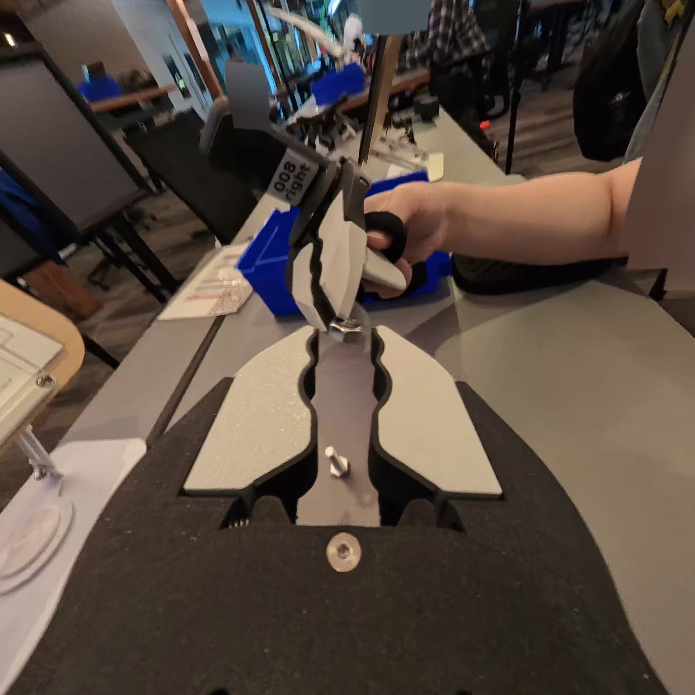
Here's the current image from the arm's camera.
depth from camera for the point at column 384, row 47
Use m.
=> It's about 0.548 meters away.
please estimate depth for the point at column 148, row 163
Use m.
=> It's about 0.924 meters away.
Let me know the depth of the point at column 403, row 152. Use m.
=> About 0.992 meters.
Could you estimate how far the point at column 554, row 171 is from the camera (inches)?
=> That's 80.5 inches.
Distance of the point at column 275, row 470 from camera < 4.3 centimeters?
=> nope
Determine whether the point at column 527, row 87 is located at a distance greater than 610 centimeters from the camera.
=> nope
